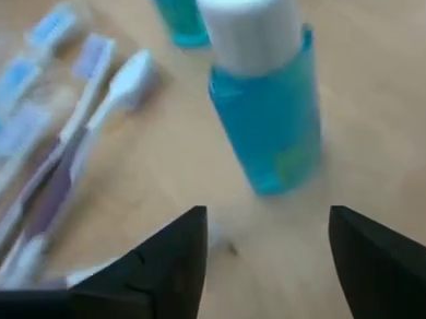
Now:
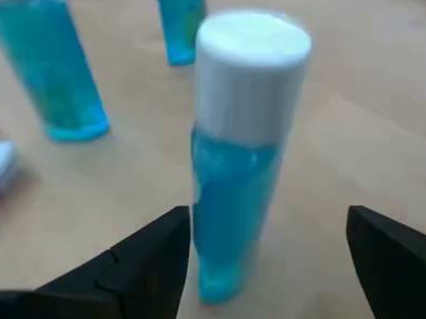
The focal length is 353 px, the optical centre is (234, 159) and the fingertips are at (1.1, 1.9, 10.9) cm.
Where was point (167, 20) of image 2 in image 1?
out of view
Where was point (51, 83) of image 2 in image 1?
out of view
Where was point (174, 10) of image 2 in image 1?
out of view
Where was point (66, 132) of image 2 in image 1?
[188, 34]
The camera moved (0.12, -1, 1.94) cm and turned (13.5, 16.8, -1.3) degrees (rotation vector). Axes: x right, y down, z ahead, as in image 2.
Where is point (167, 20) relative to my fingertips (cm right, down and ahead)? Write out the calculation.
Match in image 1: out of view, so can't triangulate
Depth by eye ≈ 19.4 cm
Right of the camera = (x − centre x) × depth / focal length = (167 − 234) × 19.4 / 353 = -3.7 cm
Down from the camera = (y − centre y) × depth / focal length = (20 − 159) × 19.4 / 353 = -7.6 cm
From the fingertips = (right, down, depth) − fingertips = (-3.7, -7.6, 19.4) − (1.1, 1.9, 10.9) = (-4.8, -9.5, 8.5) cm
If I closed now, would that point be between the fingertips? no
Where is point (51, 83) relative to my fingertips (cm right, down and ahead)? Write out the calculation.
Match in image 1: out of view, so can't triangulate
Depth by eye ≈ 15.0 cm
Right of the camera = (x − centre x) × depth / focal length = (51 − 234) × 15.0 / 353 = -7.8 cm
Down from the camera = (y − centre y) × depth / focal length = (83 − 159) × 15.0 / 353 = -3.2 cm
From the fingertips = (right, down, depth) − fingertips = (-7.8, -3.2, 15.0) − (1.1, 1.9, 10.9) = (-8.9, -5.1, 4.1) cm
If I closed now, would that point be between the fingertips? no
